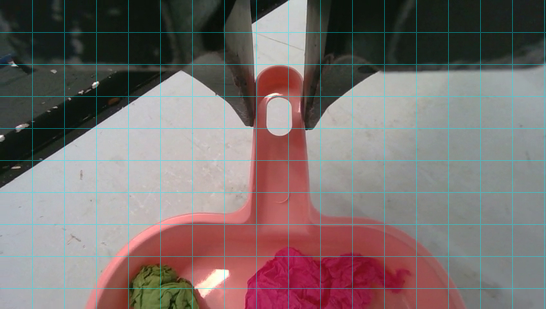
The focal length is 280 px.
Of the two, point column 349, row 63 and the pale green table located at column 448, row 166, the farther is the pale green table located at column 448, row 166.
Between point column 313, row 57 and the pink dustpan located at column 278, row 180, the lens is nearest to point column 313, row 57.
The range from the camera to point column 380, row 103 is 23.4 cm.
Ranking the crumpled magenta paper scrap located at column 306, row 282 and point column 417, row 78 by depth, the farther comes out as point column 417, row 78.
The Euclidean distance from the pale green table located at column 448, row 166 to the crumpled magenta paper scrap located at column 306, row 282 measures 15.8 cm.
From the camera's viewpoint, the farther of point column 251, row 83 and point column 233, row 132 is point column 233, row 132.
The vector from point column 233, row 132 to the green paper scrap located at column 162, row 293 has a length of 11.6 cm.
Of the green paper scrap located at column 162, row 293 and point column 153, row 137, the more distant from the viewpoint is point column 153, row 137.
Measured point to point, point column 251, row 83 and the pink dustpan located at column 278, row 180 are 4.3 cm apart.
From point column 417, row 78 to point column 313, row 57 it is 21.3 cm.
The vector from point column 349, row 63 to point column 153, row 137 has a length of 16.2 cm.
